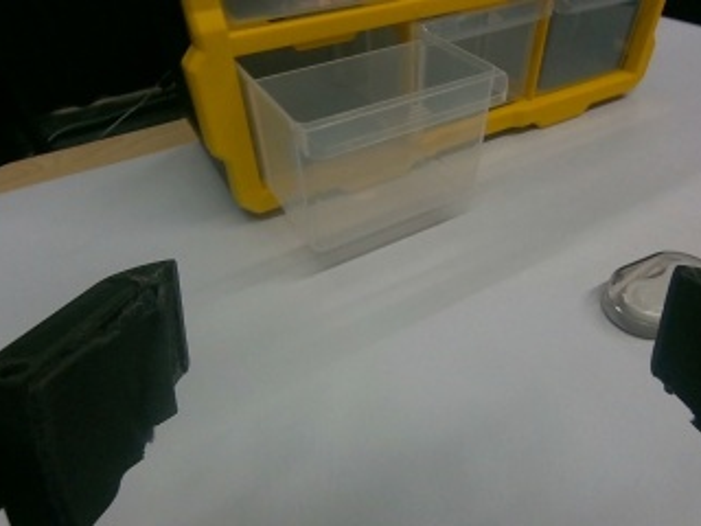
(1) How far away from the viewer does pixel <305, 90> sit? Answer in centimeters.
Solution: The camera is 27.6 centimeters from pixel <305, 90>.
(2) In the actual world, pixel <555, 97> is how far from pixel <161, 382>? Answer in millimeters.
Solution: Looks like 414 millimeters.
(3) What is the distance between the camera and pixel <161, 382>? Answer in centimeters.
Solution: It's about 7.9 centimeters away.
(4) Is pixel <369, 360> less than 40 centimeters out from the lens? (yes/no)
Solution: Yes
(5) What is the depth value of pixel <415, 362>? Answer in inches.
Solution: Depth: 9.5 inches.
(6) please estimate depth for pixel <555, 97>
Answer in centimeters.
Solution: About 39.9 centimeters from the camera.
